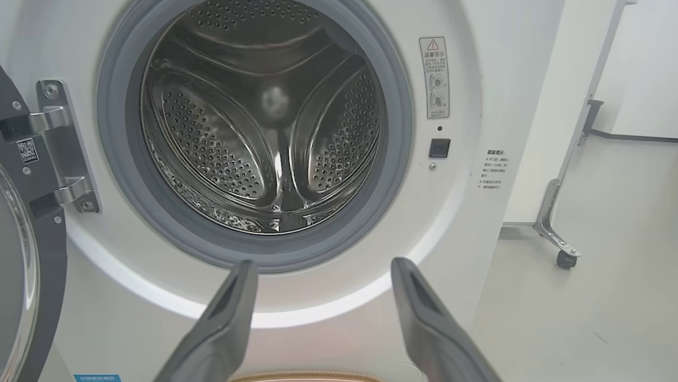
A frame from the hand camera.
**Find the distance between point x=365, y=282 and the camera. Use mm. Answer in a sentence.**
The camera is separated from point x=365, y=282 by 470 millimetres.

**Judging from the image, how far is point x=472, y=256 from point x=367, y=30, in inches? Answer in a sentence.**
Point x=472, y=256 and point x=367, y=30 are 11.7 inches apart.

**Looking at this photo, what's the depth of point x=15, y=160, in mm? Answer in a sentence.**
Seen from the camera, point x=15, y=160 lies at a depth of 279 millimetres.

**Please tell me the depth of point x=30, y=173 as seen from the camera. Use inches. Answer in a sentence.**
Relative to the camera, point x=30, y=173 sits at a depth of 11.5 inches.

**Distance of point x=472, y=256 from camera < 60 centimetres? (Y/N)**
Y

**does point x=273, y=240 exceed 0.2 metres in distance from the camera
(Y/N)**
Y

